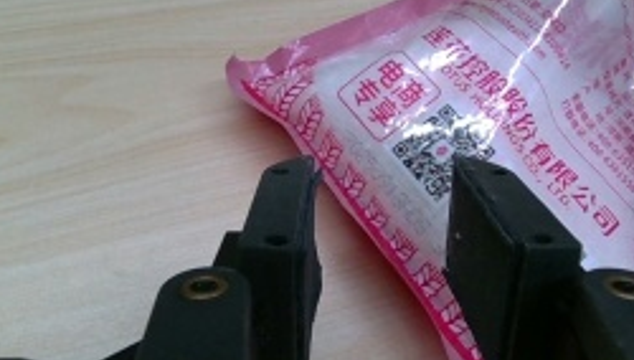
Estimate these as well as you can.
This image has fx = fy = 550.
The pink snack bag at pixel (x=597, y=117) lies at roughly 7 in from the camera.
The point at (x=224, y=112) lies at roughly 8 in from the camera.
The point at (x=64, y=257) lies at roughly 7 in from the camera.
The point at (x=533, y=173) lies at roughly 6 in from the camera.
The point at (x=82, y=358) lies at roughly 6 in from the camera.
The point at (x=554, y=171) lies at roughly 6 in from the camera.
